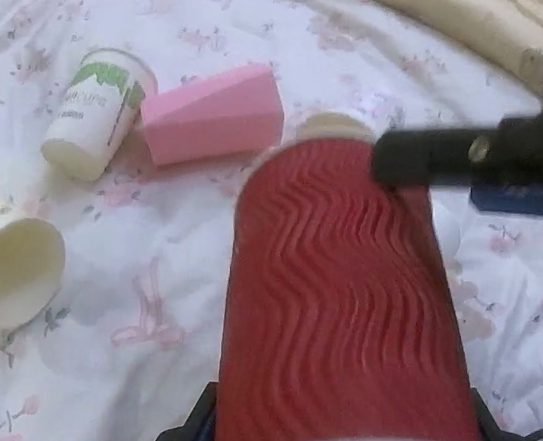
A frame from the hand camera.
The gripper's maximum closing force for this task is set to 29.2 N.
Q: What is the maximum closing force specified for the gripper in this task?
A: The maximum closing force is specified as 29.2 N.
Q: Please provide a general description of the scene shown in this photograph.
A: A red object with a wavy ribbed surface is seen close to the camera above a pale fabric with a floral pattern. Behind it lie a pink block-like object and pale paper cups, one of which bears a green design. A dark piece of equipment extends into view from the right.
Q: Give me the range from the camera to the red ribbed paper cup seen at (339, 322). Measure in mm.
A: Approx. 86 mm.
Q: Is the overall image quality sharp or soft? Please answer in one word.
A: Soft
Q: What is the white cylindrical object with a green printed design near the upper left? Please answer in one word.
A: Cup
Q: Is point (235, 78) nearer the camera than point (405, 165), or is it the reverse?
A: Point (405, 165).
